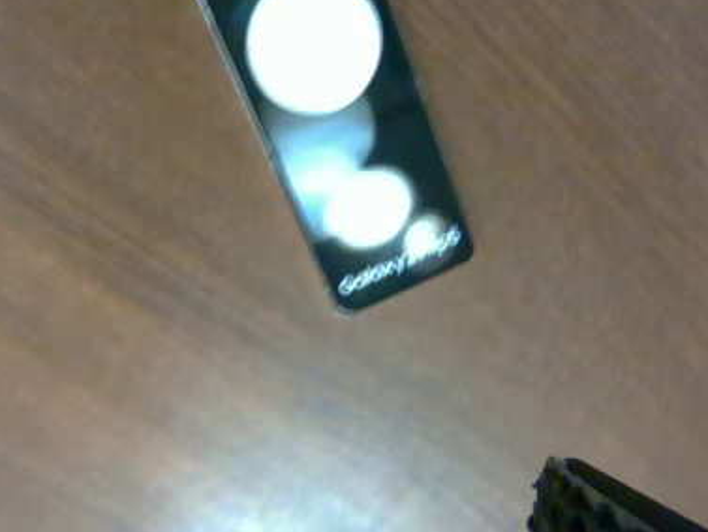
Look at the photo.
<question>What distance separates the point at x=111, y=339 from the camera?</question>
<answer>27.0 cm</answer>
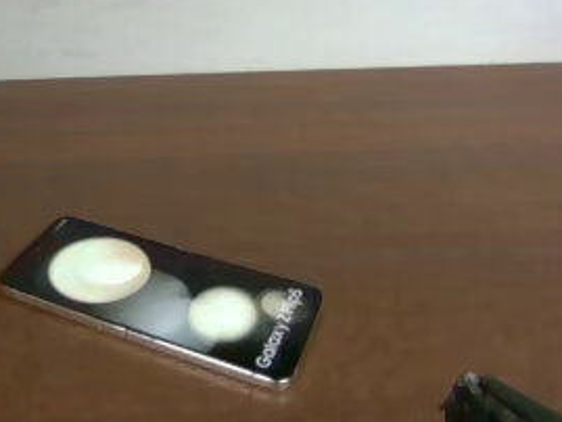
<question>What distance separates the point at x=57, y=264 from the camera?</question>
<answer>36.6 cm</answer>
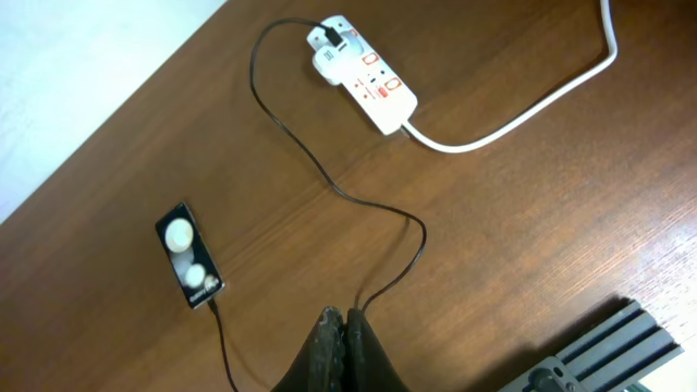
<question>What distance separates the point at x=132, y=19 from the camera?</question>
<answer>57.2 cm</answer>
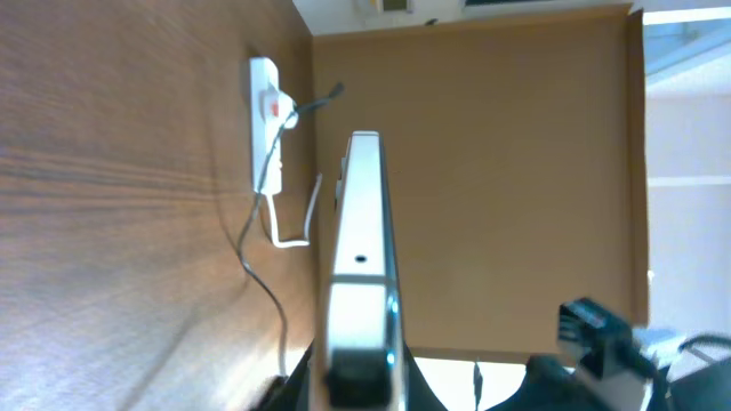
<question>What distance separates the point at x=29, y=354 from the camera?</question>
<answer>22.3 cm</answer>
